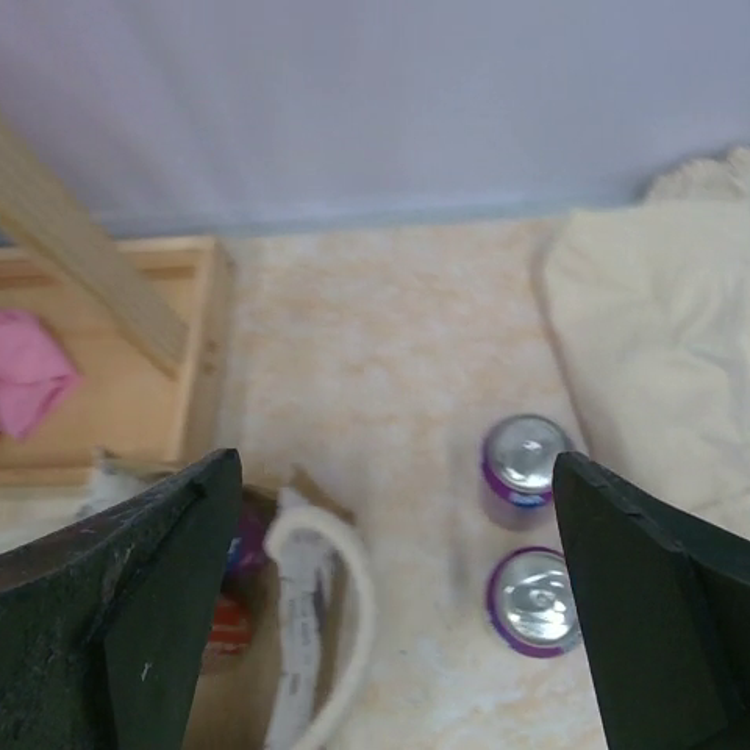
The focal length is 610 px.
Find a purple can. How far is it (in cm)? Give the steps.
Pixel: (530, 600)
Edges: (518, 551), (541, 656)
Span in pixels = √((541 − 518)² + (656 − 551)²) = 107 px
True span ≈ 6.0 cm
Depth = focal length × true span ÷ span in pixels = 610 × 6.0 ÷ 107 = 34.2 cm
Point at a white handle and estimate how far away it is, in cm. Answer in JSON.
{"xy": [294, 519], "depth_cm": 31.3}
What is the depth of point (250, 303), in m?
0.600
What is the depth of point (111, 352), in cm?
58.4
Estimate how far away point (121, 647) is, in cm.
8.6
